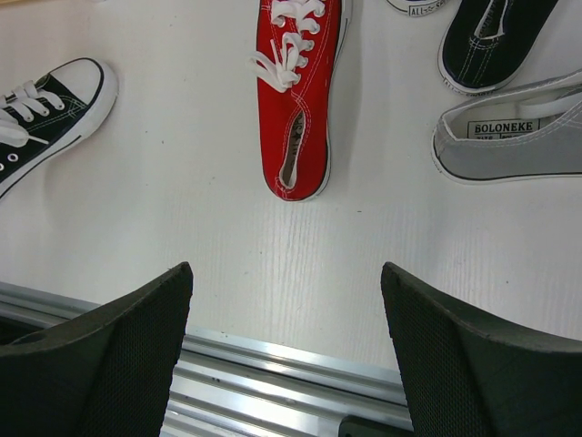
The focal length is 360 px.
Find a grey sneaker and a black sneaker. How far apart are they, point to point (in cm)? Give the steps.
Grey sneaker: at (518, 145), depth ≈ 23.9 cm
Black sneaker: at (49, 114), depth ≈ 42.6 cm
Difference in the image plane ≈ 45.3 cm
Depth difference = 42.6 - 23.9 = 18.7 cm
Total distance = sqrt(difference in the image plane^2 + depth difference^2) = sqrt(45.3^2 + 18.7^2) = 49.0 cm
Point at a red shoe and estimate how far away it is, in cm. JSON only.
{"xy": [300, 32], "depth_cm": 30.8}
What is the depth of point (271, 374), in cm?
37.2
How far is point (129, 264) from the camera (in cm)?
43.5
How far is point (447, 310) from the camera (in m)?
0.091
